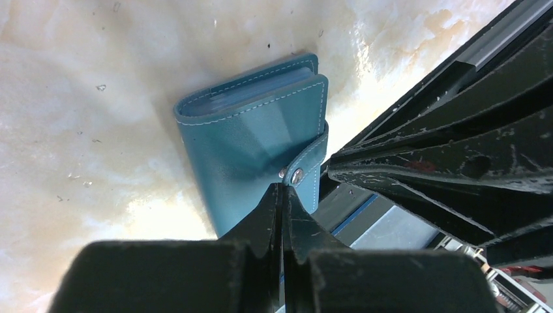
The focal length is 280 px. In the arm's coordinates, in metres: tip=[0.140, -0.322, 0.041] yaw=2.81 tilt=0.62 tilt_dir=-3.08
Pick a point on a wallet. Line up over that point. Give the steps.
Wallet: at (254, 126)
Spot straight below the gripper: (252, 162)
Offset right in the image ≈ -0.010 m
Offset up in the image ≈ 0.040 m
Image right, in the arm's axes = (cos(yaw), sin(yaw)) = (cos(2.81), sin(2.81)) = (-0.946, 0.326)
Image up, in the arm's axes = (-sin(yaw), cos(yaw)) = (-0.326, -0.946)
Move = offset right * image right + offset up * image up = -0.010 * (-0.946, 0.326) + 0.040 * (-0.326, -0.946) = (-0.004, -0.041) m
Goal = tip + move = (0.140, -0.322) + (-0.004, -0.041) = (0.136, -0.363) m
Length of the move = sqrt((-0.004)^2 + (-0.041)^2) = 0.041 m
Lined up before moving (within 0.02 m)? 0.041 >= 0.02, so no
